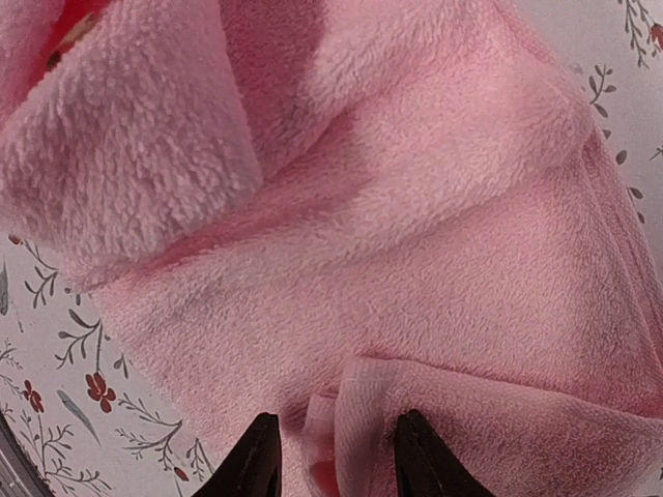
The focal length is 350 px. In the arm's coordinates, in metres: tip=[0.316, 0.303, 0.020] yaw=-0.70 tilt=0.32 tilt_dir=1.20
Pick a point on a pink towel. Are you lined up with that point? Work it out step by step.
Pink towel: pixel (339, 216)
Where the gripper would land: (337, 427)
Error right in the picture ≈ 0.002 m
Error up in the picture ≈ 0.059 m
Picture right, in the arm's axes = (cos(yaw), sin(yaw)) = (cos(-0.70), sin(-0.70)) = (0.765, -0.644)
Picture up, in the arm's axes = (-sin(yaw), cos(yaw)) = (0.644, 0.765)
Move = error right × picture right + error up × picture up = 0.002 × (0.765, -0.644) + 0.059 × (0.644, 0.765) = (0.040, 0.044) m
New position = tip + move = (0.316, 0.303) + (0.040, 0.044) = (0.356, 0.347) m
Length of the move = √(0.040² + 0.044²) = 0.059 m
Lined up (within 0.02 m)? 0.059 ≥ 0.02, so no
